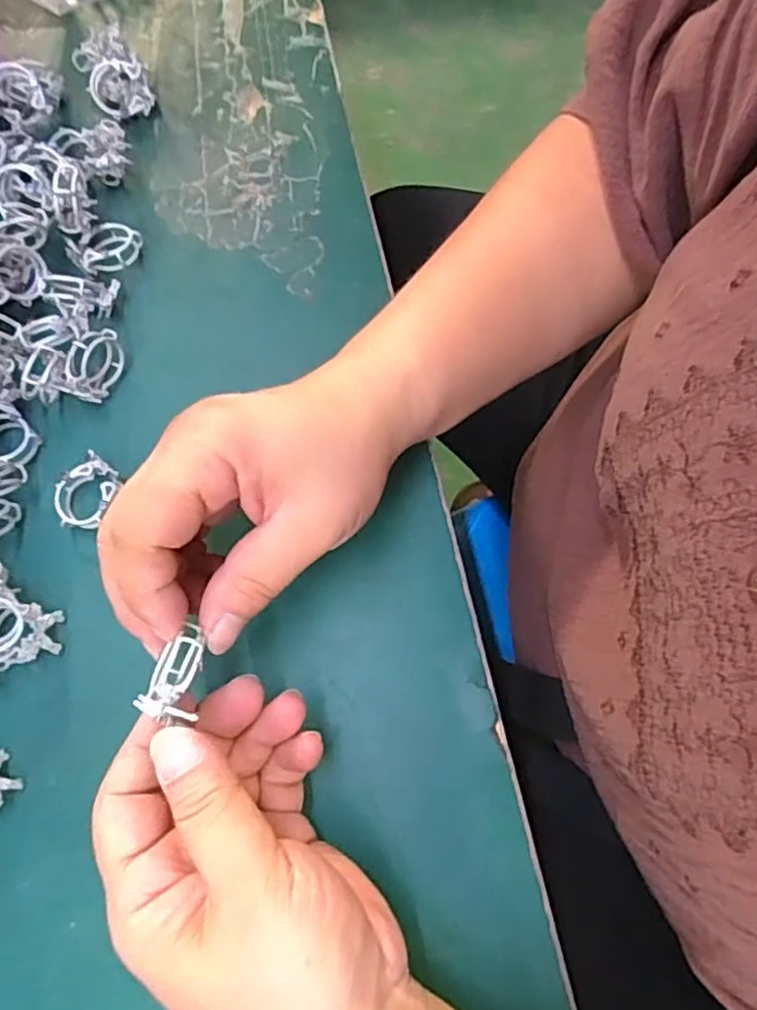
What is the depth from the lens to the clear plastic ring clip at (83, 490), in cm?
28.9
